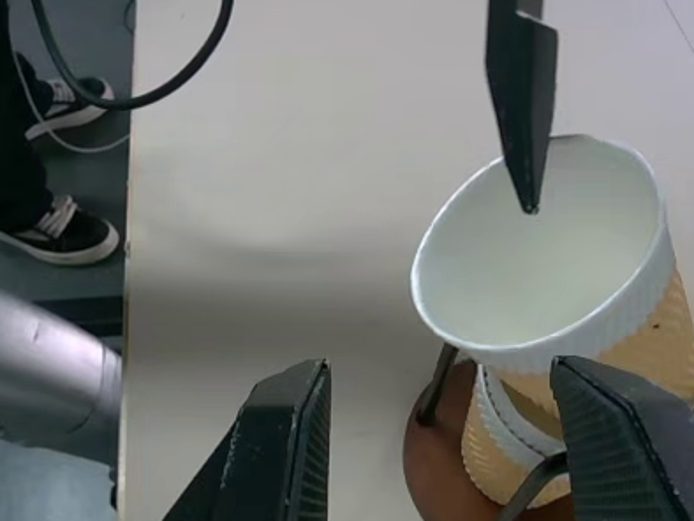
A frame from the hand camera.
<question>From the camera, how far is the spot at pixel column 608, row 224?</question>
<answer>Its depth is about 19.7 cm.</answer>
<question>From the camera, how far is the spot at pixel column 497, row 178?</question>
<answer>Its depth is about 22.0 cm.</answer>
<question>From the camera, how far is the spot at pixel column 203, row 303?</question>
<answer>Its depth is about 37.3 cm.</answer>
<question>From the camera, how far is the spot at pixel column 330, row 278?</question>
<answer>Its depth is about 38.3 cm.</answer>
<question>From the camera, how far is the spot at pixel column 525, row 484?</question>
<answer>Its depth is about 22.4 cm.</answer>
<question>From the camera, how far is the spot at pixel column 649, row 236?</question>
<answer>Its depth is about 18.4 cm.</answer>
